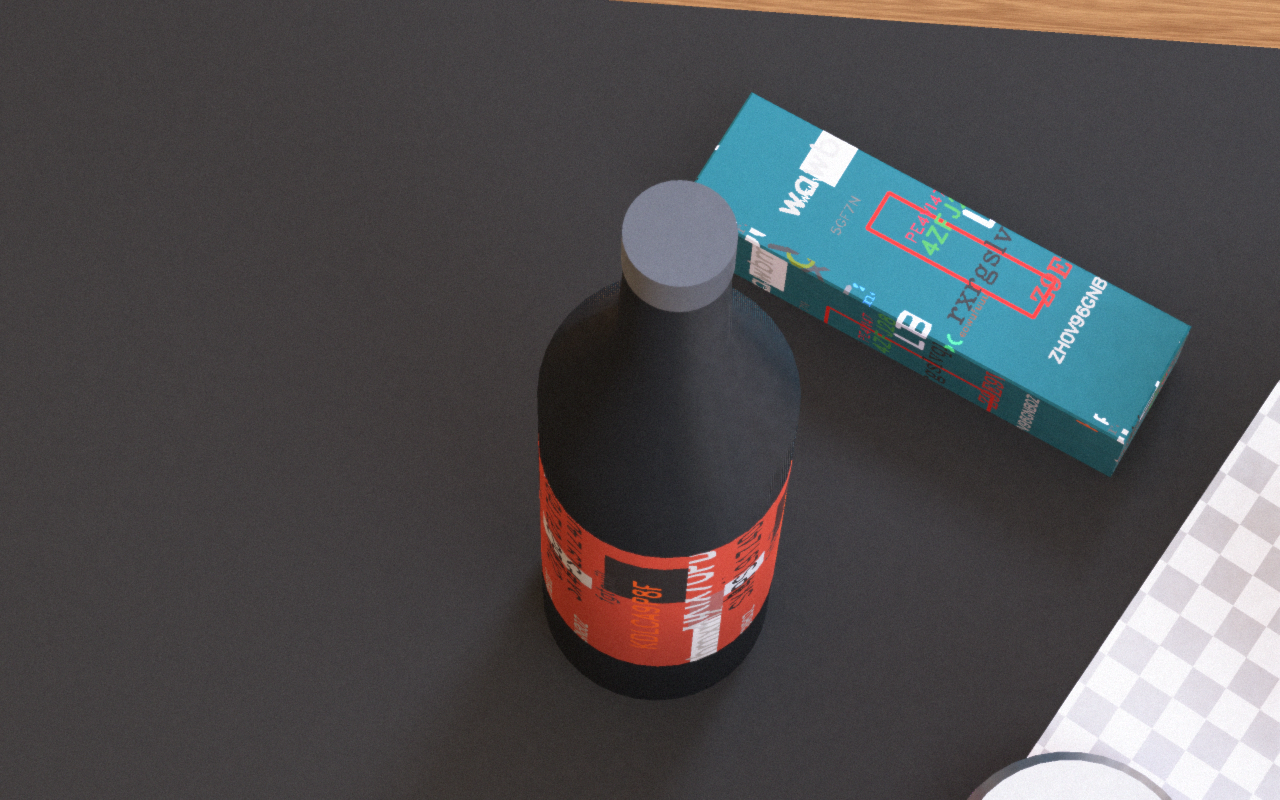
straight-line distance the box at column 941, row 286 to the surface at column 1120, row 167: 0.10m
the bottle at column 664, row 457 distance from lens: 0.99m
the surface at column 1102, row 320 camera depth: 1.20m
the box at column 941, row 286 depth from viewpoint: 1.20m
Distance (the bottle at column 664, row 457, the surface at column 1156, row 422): 0.29m
